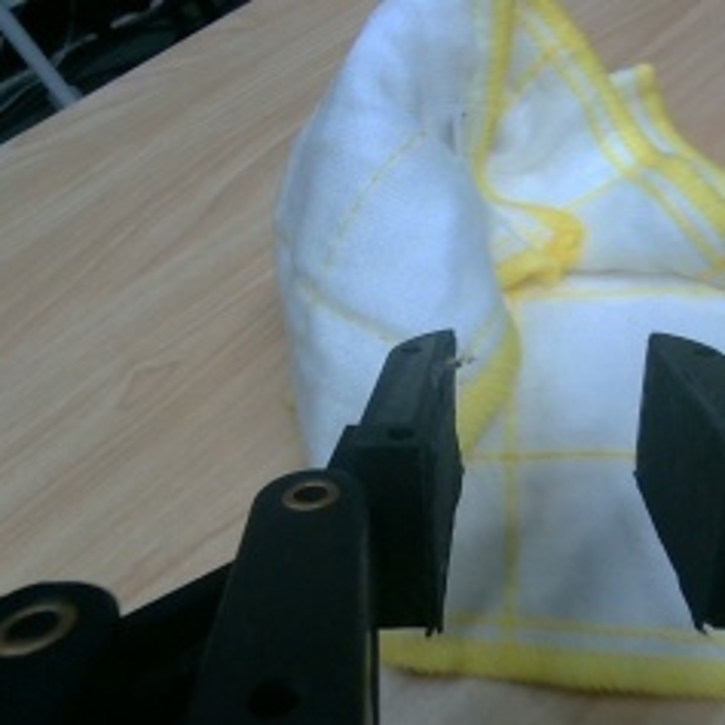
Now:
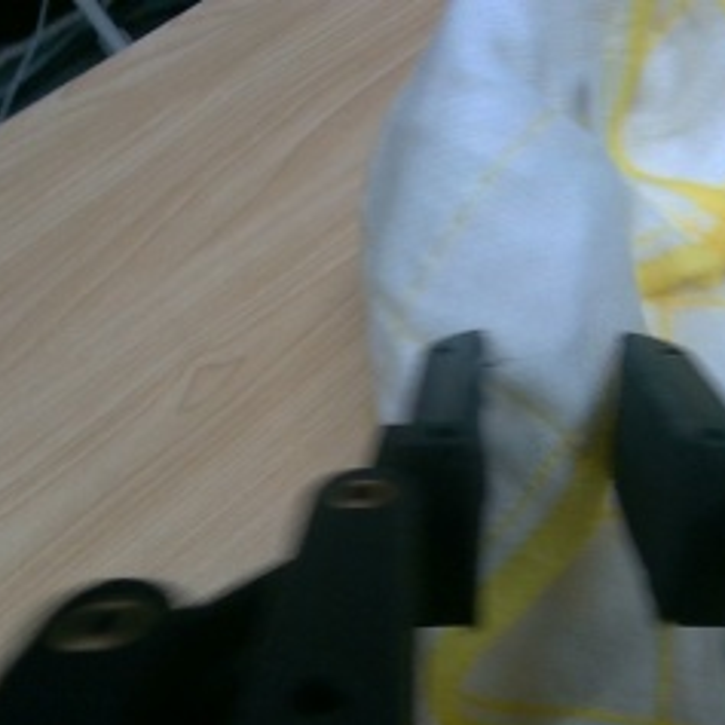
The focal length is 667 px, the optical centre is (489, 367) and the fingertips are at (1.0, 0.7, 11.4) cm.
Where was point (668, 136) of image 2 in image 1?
[523, 172]
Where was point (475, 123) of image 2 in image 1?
[366, 137]
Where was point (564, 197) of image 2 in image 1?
[436, 192]
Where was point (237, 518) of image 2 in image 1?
[168, 493]
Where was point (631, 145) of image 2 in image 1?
[494, 178]
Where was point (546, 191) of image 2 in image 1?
[422, 187]
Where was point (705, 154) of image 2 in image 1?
[552, 186]
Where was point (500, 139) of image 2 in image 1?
[385, 148]
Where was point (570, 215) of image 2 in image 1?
[440, 205]
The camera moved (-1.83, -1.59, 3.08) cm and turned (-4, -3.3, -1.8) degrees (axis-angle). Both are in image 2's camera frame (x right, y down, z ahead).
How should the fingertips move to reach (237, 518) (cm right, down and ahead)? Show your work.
Match in image 1: (168, 493)
Lens distortion: small
Without the rotation = (168, 493) rotated by (4, 3.3, 1.8) degrees = (214, 434)
Parallax in y = 434 - 518 = -84 px
Pixels from centre = 434 - 367 = 67 px
Depth = (focal length · move down - pixels from centre · move ahead) / parallax = (667 · (-1.59) - 67 · 3.08) / (-84) = (-1060.53 - 206.36) / (-84) = -1266.89 / (-84) = 15.1 cm
Right of the camera = (x - centre x) · depth / focal length = (237 - 489) · 15.1 / 667 = -5.7 cm
Down from the camera = (y - centre y) · depth / focal length = (518 - 367) · 15.1 / 667 = 3.4 cm
From the fingertips = (right, down, depth) - fingertips = (-5.7, 3.4, 15.1) - (1.0, 0.7, 11.4) = (-6.7, 2.7, 3.7) cm
Between the fingers? no
